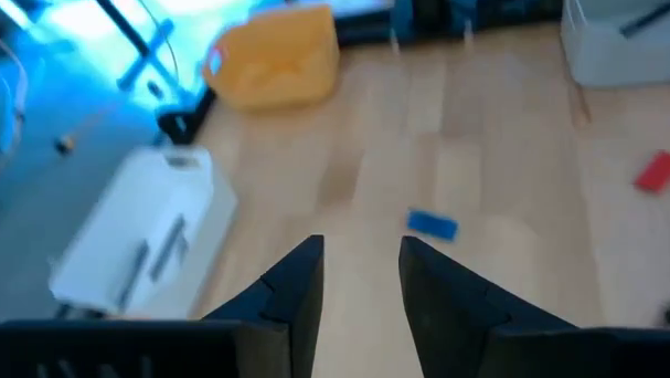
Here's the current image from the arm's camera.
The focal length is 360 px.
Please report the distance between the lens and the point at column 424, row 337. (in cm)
Roughly 8.5 cm.
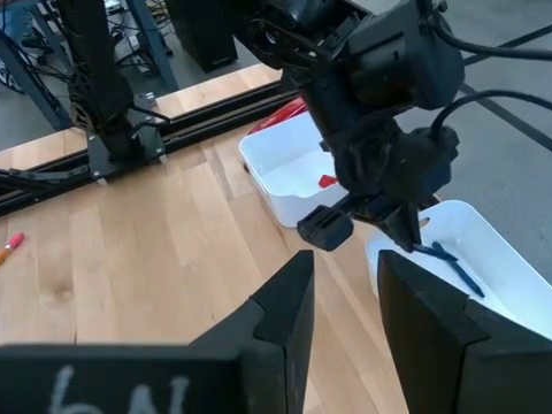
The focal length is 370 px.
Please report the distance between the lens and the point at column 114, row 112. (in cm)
Roughly 58.8 cm.
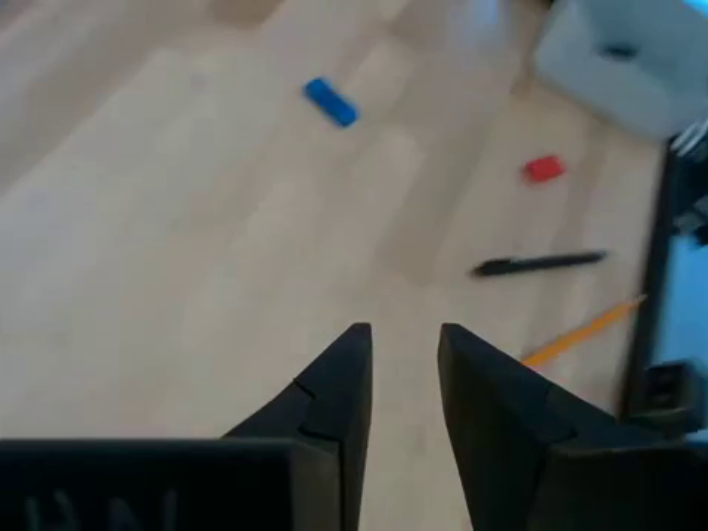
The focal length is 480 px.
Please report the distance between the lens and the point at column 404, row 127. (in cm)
Roughly 43.6 cm.
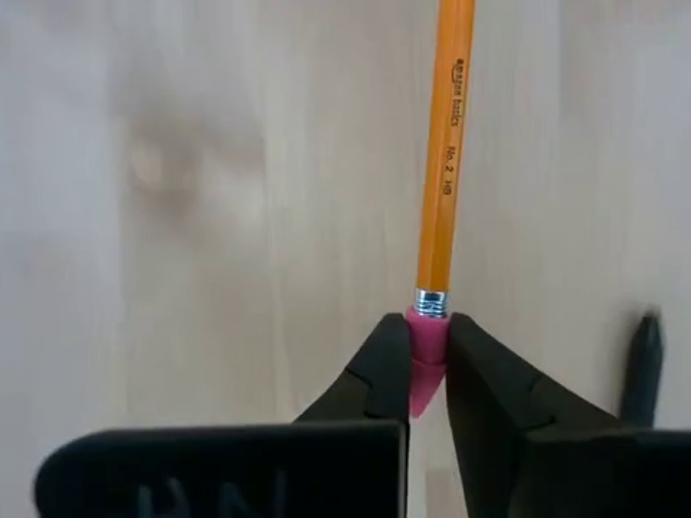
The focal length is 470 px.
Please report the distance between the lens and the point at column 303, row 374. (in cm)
Roughly 14.8 cm.
